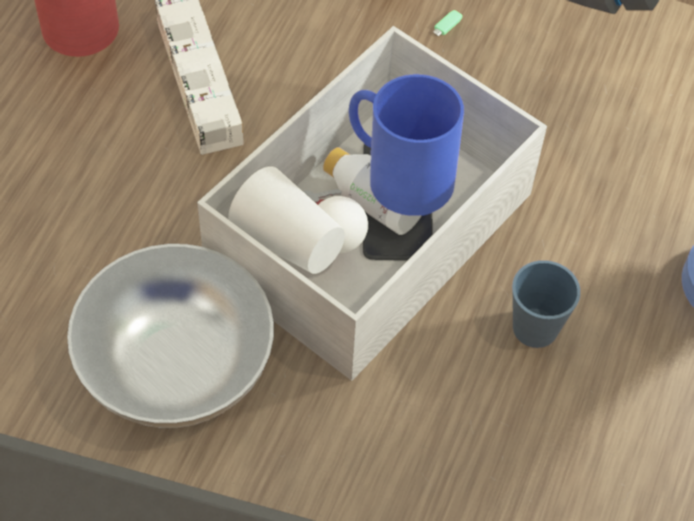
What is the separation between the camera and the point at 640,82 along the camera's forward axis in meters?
1.633

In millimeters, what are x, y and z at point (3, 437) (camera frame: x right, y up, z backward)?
(-197, -101, -820)

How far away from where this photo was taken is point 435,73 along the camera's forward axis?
1.506 metres

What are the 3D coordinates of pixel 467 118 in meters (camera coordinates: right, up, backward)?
(0.128, 0.151, -1.523)

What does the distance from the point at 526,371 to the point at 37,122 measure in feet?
1.972

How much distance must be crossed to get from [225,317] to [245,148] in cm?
22.4

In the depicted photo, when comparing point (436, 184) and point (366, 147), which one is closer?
point (436, 184)

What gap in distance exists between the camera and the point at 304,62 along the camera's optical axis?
163.5cm

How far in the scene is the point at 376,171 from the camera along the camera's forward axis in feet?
4.668

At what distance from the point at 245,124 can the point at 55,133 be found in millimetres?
208

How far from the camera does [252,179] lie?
137.4 centimetres

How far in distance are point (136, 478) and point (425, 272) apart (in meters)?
0.637

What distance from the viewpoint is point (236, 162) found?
1.557m

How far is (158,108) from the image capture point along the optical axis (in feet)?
5.228

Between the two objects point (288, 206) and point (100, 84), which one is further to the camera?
point (100, 84)

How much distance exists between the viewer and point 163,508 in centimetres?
82.7

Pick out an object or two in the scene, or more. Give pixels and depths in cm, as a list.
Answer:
- box (199,75): 157.1 cm
- plug (447,23): 166.4 cm

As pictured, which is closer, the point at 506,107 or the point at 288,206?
the point at 288,206
